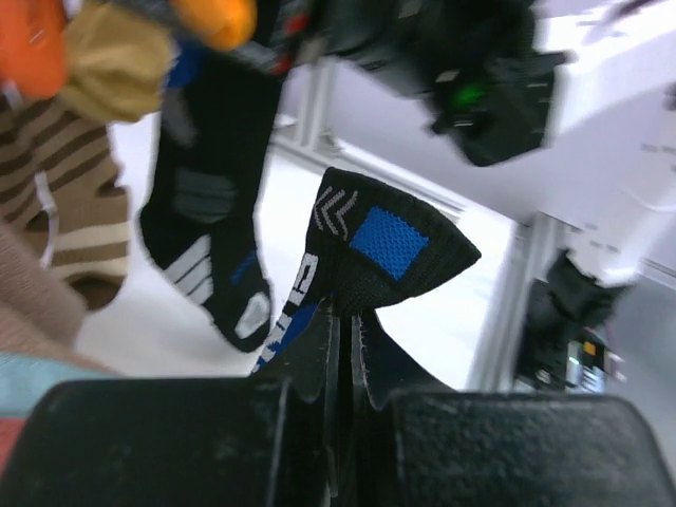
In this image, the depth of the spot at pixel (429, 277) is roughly 12.2 centimeters.
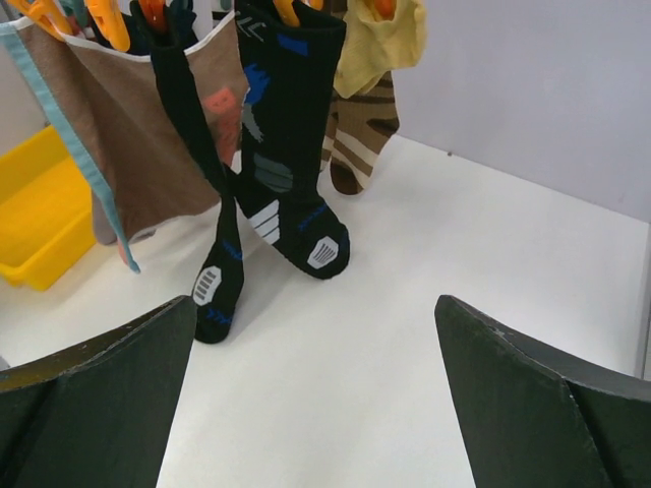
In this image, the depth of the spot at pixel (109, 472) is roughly 8.7 centimeters.
